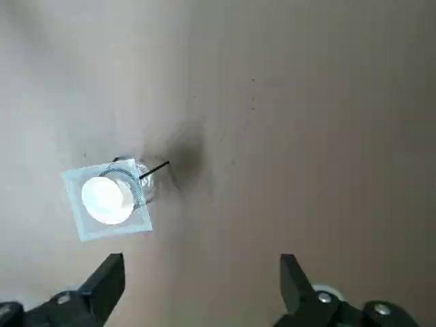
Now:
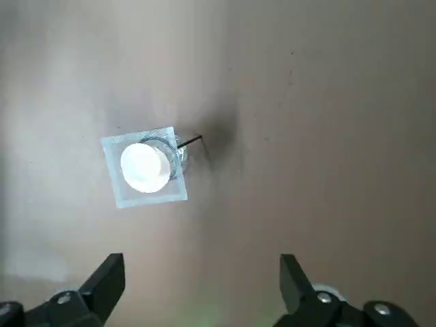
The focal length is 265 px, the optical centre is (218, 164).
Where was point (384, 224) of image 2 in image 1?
[350, 241]
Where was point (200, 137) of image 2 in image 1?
[168, 163]
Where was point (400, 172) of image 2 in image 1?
[362, 190]
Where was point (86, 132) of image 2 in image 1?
[51, 161]
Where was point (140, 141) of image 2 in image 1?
[101, 174]
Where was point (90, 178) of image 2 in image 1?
[57, 206]
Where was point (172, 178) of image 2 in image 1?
[136, 208]
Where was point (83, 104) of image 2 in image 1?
[47, 133]
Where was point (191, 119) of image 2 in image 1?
[157, 145]
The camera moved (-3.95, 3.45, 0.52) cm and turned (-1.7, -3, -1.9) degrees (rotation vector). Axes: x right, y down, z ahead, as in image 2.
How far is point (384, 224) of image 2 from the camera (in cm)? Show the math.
In image 1: (350, 241)
Lens distortion: small
Without the rotation = (350, 241) rotated by (1.7, 3, 1.9) degrees = (364, 239)
Parallax in x = 364 − 384 = -20 px
Pixels from centre = 364 − 218 = 146 px
Depth = (focal length × move right − pixels from centre × move ahead) / parallax = (265 × (-3.95) − 146 × 0.52) / (-20) = (-1046.75 − 75.92) / (-20) = -1122.67 / (-20) = 56.1 cm
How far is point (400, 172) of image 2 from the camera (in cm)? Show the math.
In image 1: (362, 190)
Lens distortion: small
Without the rotation = (362, 190) rotated by (1.7, 3, 1.9) degrees = (379, 188)
Parallax in x = 379 − 400 = -21 px
Pixels from centre = 379 − 218 = 161 px
Depth = (focal length × move right − pixels from centre × move ahead) / parallax = (265 × (-3.95) − 161 × 0.52) / (-21) = (-1046.75 − 83.72) / (-21) = -1130.47 / (-21) = 53.8 cm
